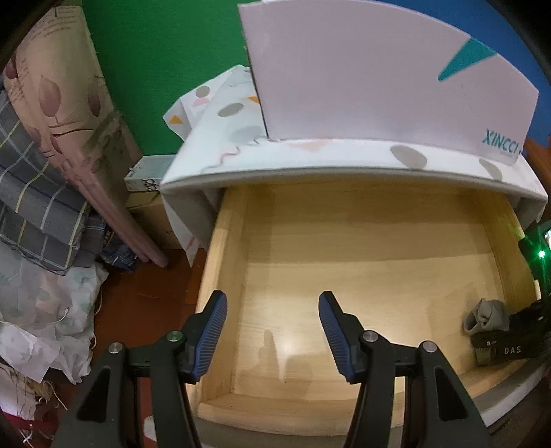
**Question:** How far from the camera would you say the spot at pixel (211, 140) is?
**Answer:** about 17.9 cm

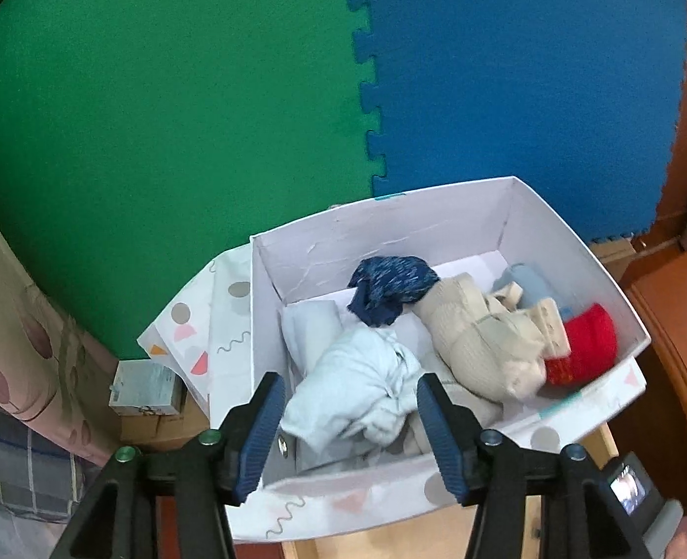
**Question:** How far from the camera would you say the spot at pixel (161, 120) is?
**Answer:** about 31.3 cm

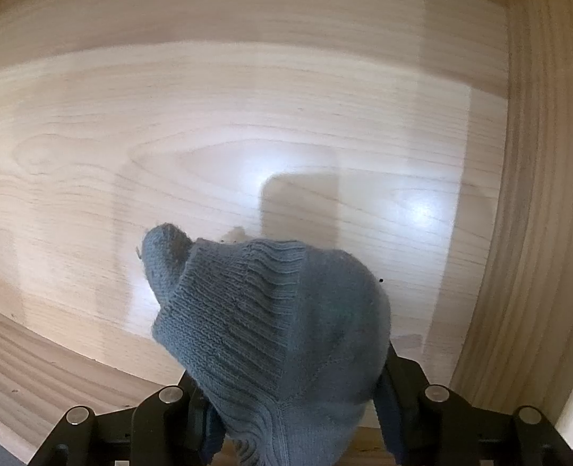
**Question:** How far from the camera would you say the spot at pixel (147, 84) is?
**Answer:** about 12.7 cm

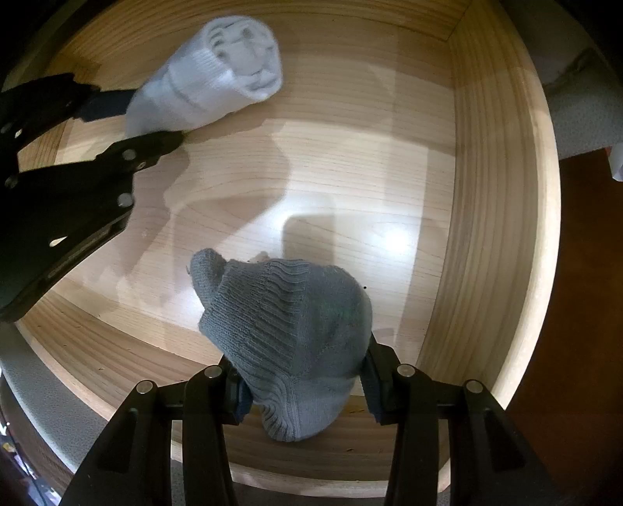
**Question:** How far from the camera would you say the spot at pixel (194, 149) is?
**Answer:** about 12.5 cm

